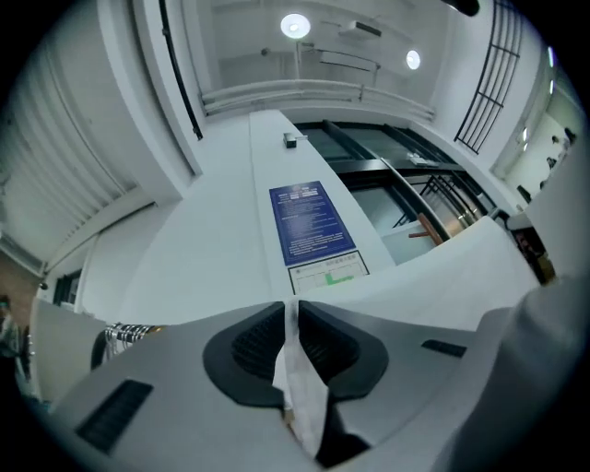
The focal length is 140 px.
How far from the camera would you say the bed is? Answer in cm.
Not in the image
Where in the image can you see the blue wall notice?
(309, 222)
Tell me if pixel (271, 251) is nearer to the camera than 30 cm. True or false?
False
